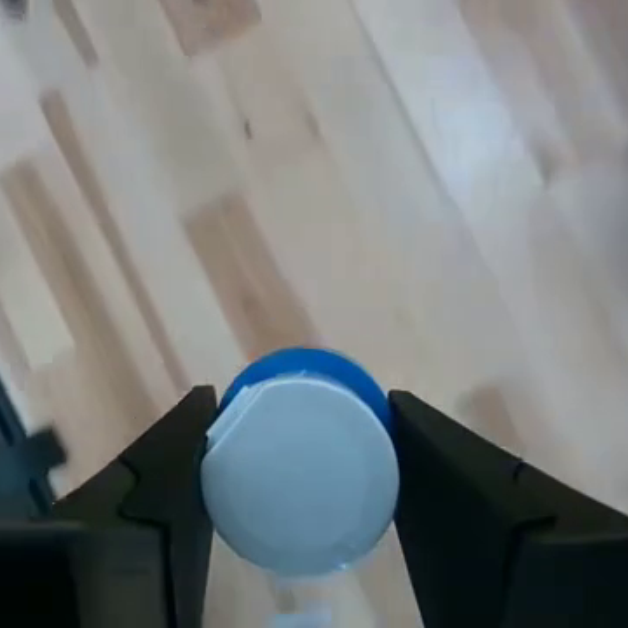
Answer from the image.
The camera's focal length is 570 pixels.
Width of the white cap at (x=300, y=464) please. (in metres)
0.026 metres
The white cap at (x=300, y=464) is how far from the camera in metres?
0.076 metres
